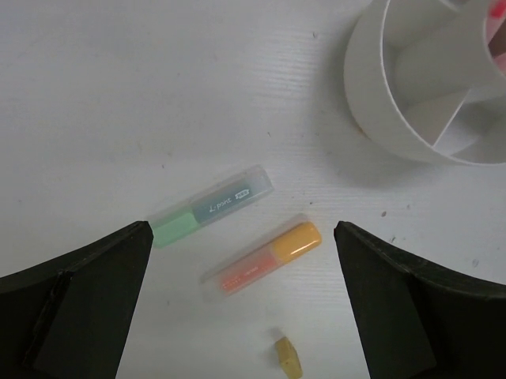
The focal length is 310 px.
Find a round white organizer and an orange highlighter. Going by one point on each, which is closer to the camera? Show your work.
Round white organizer: at (425, 84), depth: about 20.2 cm
Orange highlighter: at (301, 238), depth: about 27.2 cm
Compare the depths: 20.2 < 27.2
Closer to the camera: round white organizer
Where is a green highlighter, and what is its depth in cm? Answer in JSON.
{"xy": [248, 185], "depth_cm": 27.6}
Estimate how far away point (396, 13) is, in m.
0.20
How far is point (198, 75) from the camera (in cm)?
26.4
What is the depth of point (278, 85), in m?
0.27
